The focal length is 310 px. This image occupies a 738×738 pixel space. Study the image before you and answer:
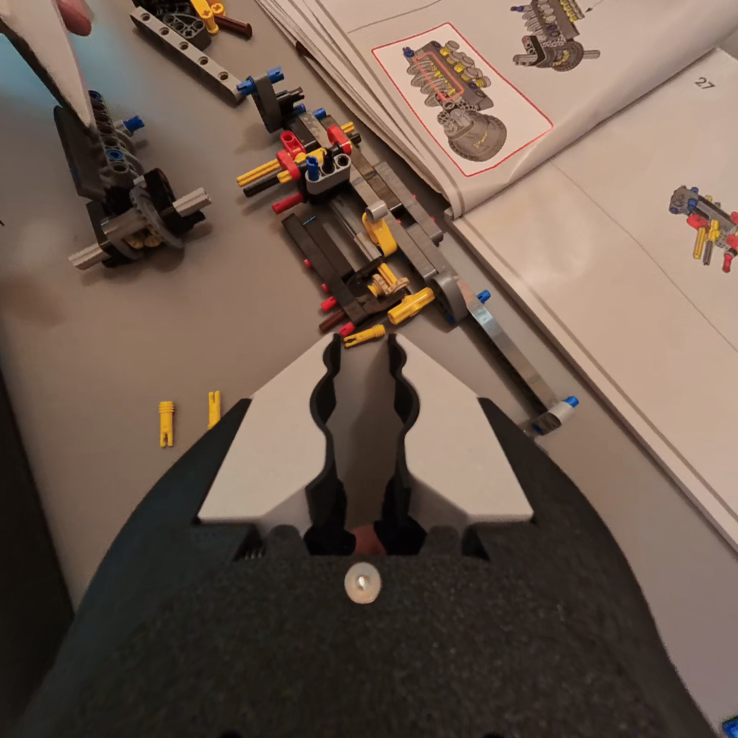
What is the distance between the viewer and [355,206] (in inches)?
6.54

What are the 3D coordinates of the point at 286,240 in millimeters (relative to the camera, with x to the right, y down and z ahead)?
(-44, -69, 164)

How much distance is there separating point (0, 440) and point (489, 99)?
0.289 meters

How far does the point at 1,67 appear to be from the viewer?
18.4 centimetres

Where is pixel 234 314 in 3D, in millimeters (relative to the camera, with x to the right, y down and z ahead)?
(-68, -28, 157)

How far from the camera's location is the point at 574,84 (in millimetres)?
158

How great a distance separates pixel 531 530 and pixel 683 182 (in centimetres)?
21.3

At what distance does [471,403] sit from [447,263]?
8.7 centimetres

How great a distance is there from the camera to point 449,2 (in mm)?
183

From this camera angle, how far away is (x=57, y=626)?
12.5 centimetres

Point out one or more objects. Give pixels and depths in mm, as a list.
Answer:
- yellow pin (364, 334): 150 mm

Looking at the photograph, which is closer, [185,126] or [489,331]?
[489,331]

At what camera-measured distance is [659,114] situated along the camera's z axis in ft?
0.559

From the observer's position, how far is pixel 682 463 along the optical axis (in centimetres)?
14.0

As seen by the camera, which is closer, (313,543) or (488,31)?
(313,543)

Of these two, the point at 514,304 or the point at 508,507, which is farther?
the point at 514,304

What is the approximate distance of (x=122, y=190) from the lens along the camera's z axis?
0.482 feet

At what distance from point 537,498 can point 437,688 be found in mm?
40
